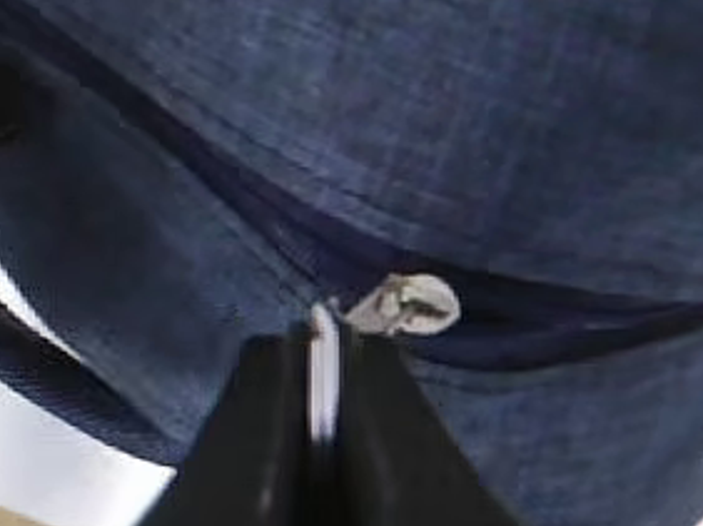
> How far off is the surface at column 33, row 420 from whoever took this picture?
43.0 centimeters
> the depth at the surface at column 405, row 372?
10.9 centimeters
> Would you say the surface at column 48, row 420 lies more than 30 centimeters from where the camera is? Yes or no?
yes
